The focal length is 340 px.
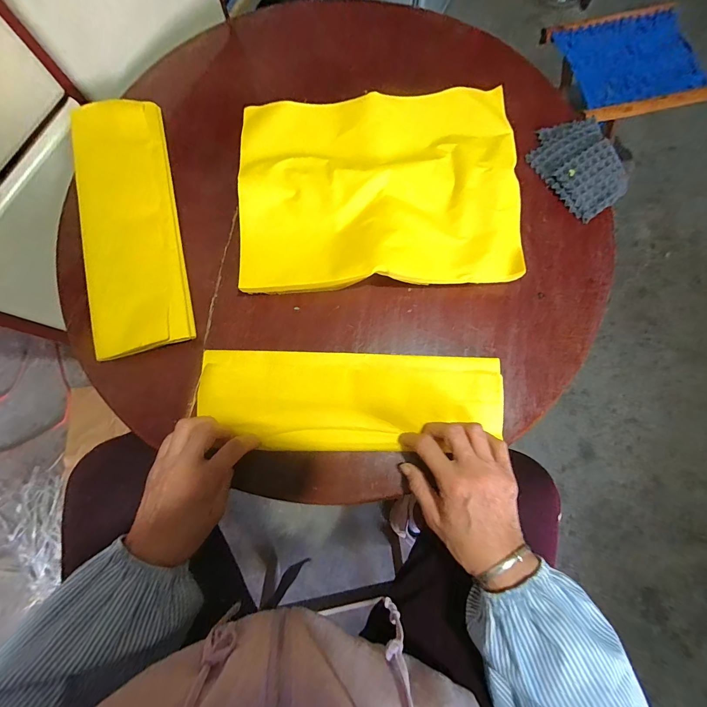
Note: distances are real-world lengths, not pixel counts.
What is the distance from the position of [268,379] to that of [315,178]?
0.859 feet

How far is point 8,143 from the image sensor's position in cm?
45.8

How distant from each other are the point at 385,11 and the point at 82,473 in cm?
71.5

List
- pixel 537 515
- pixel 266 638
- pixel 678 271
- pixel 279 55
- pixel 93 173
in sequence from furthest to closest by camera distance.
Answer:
pixel 678 271, pixel 279 55, pixel 93 173, pixel 537 515, pixel 266 638

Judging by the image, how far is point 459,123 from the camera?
1.459ft

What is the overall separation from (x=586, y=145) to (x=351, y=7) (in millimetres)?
379

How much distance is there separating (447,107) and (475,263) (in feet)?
0.730

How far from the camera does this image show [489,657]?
0.276m

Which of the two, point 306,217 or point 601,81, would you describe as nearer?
point 306,217

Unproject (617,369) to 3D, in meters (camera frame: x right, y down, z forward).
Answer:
(0.709, 0.044, 0.905)

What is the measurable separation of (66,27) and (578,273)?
77.4 cm

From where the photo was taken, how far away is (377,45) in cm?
50.5

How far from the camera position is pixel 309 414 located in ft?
1.295

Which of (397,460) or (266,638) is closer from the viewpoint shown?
(266,638)

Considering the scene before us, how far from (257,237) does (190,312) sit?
125 millimetres

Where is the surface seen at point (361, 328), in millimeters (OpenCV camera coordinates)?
(10, -32, 426)

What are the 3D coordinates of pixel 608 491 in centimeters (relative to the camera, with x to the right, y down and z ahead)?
(64.7, 34.9, 85.6)

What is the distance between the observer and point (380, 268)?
0.394 meters

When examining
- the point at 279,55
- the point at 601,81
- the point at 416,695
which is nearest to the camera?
the point at 416,695

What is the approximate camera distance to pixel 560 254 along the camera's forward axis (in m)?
0.442

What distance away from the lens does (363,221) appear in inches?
16.59

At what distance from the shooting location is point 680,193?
1098mm

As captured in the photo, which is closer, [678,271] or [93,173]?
[93,173]
